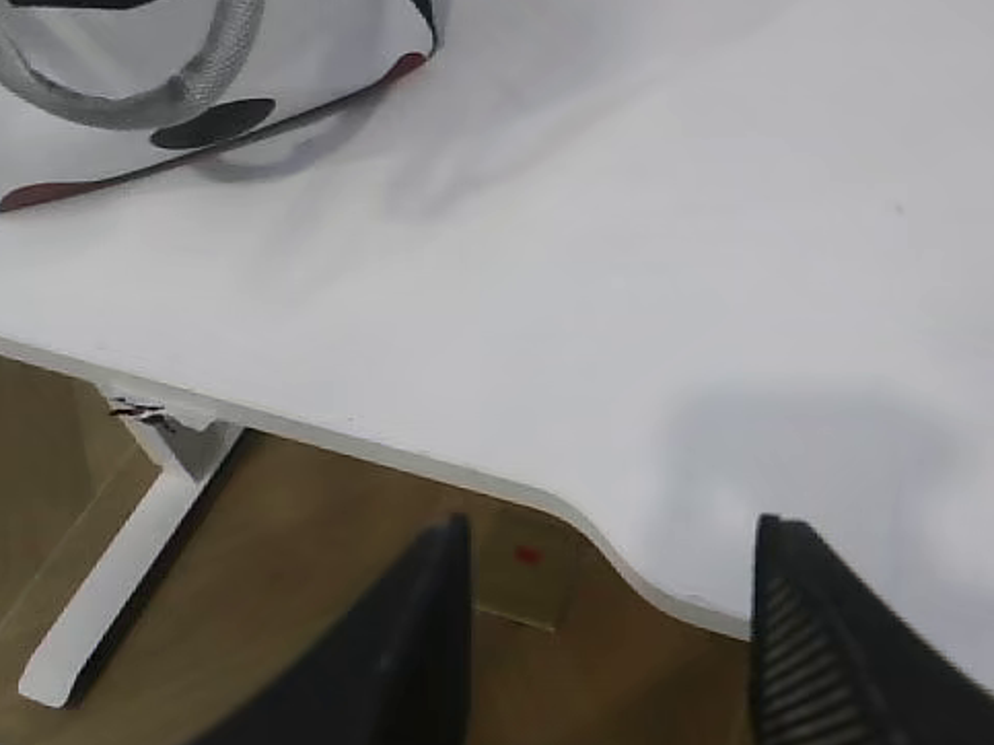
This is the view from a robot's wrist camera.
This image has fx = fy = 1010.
Q1. Going 10 cm along the direction the fingers point: short of the bag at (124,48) still?
A1. Yes

Q2. Would you say the bag is left or right of the gripper?
A2. Left

Q3. how far from the grey webbing handle are the gripper tips right now
Report lengths in cm.
A3. 31.9 cm

Q4. Which vertical way does the arm shift, in its camera's picture, to aim straight at the bag?
A4. Up

